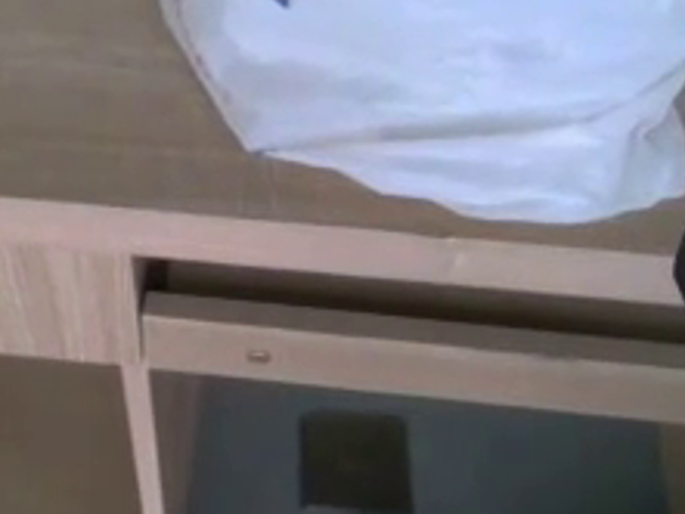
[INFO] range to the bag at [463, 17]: 32.7 centimeters
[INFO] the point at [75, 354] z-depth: 49.2 centimeters
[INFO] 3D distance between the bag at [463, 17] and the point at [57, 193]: 15.6 centimeters
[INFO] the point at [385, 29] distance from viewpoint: 33.0 centimeters
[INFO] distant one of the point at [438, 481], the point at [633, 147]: the point at [438, 481]
